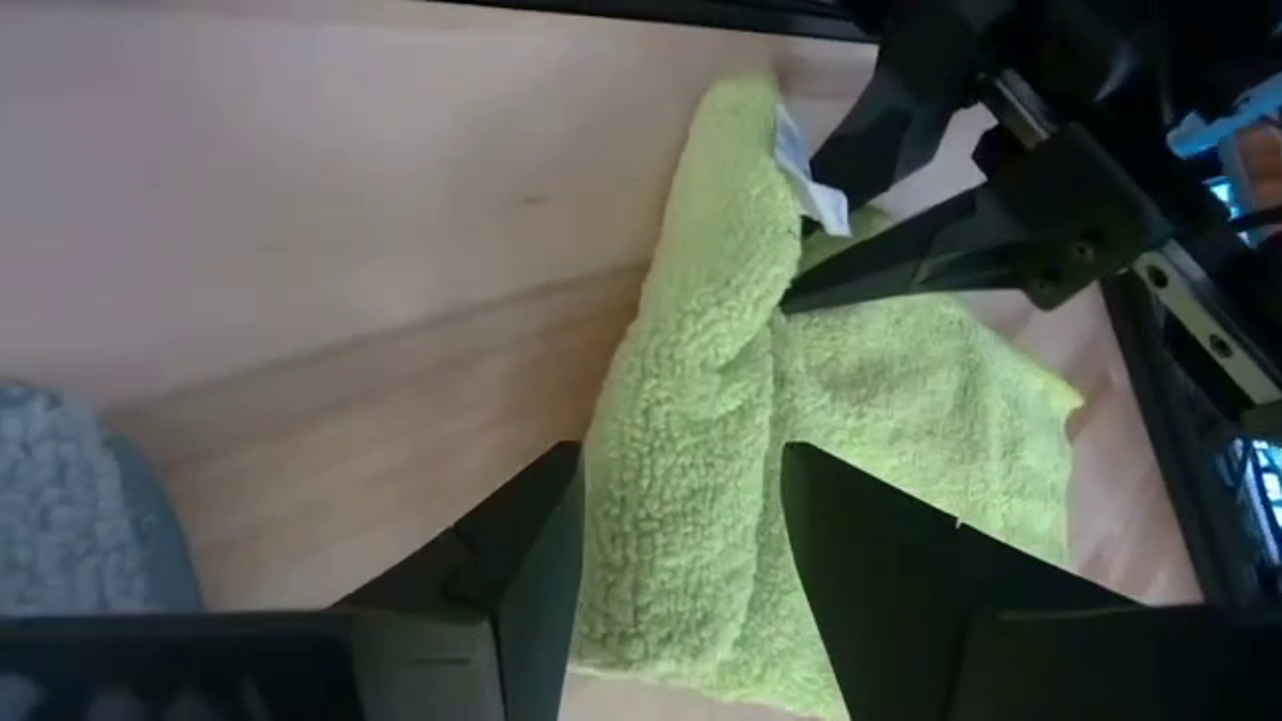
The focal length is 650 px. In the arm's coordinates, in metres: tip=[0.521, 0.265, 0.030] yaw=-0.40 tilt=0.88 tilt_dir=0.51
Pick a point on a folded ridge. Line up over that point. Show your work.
Folded ridge: at (700, 401)
Going straight down, the gripper lands at: (622, 482)
Error right in the image ~ 0.016 m
Error up in the image ~ 0.018 m
Image right, in the arm's axes = (cos(yaw), sin(yaw)) = (cos(-0.40), sin(-0.40)) = (0.921, -0.389)
Image up, in the arm's axes = (-sin(yaw), cos(yaw)) = (0.389, 0.921)
Move = error right * image right + error up * image up = 0.016 * (0.921, -0.389) + 0.018 * (0.389, 0.921) = (0.022, 0.010) m
Target = tip + move = (0.521, 0.265) + (0.022, 0.010) = (0.543, 0.275) m
Length of the move = sqrt(0.022**2 + 0.010**2) = 0.024 m
Lined up before moving (within 0.02 m)? 0.024 >= 0.02, so no
